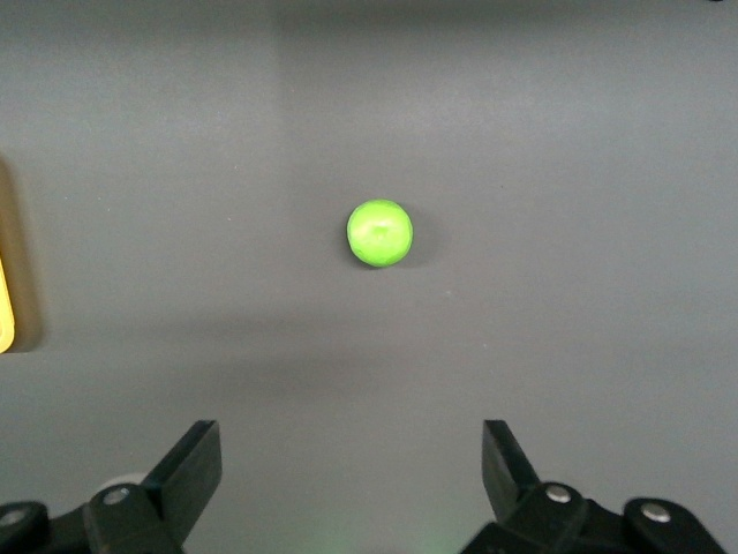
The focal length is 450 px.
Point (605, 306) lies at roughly 57.5 centimetres from the camera.
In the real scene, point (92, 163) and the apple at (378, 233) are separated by 37.2 centimetres, point to point.
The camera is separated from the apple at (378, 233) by 48.6 centimetres.
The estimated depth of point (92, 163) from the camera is 55.0 centimetres.
